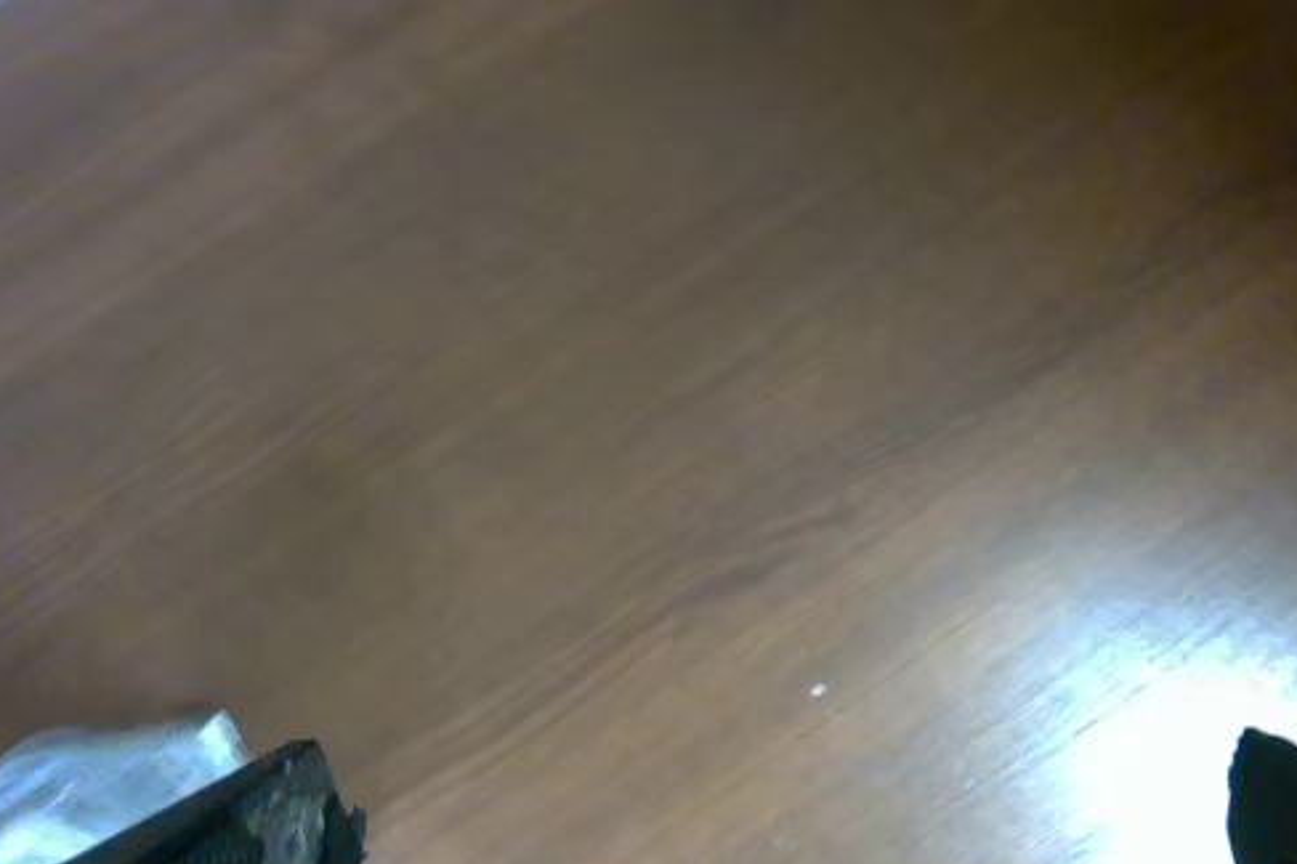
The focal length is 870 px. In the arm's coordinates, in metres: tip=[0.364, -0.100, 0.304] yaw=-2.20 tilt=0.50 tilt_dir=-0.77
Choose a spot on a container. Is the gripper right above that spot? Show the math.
Container: pixel (54, 793)
Going straight down, the gripper lands at: (702, 591)
Offset right in the image ≈ -0.224 m
Offset up in the image ≈ -0.064 m
Image right, in the arm's axes = (cos(yaw), sin(yaw)) = (cos(-2.20), sin(-2.20)) = (-0.589, -0.808)
Image up, in the arm's axes = (-sin(yaw), cos(yaw)) = (0.808, -0.589)
Move = offset right × image right + offset up × image up = -0.224 × (-0.589, -0.808) + (-0.064) × (0.808, -0.589) = (0.080, 0.219) m
Target = tip + move = (0.364, -0.100) + (0.080, 0.219) = (0.444, 0.119) m
Distance to move = √(0.080² + 0.219²) = 0.233 m
Lined up (within 0.02 m)? 0.233 ≥ 0.02, so no
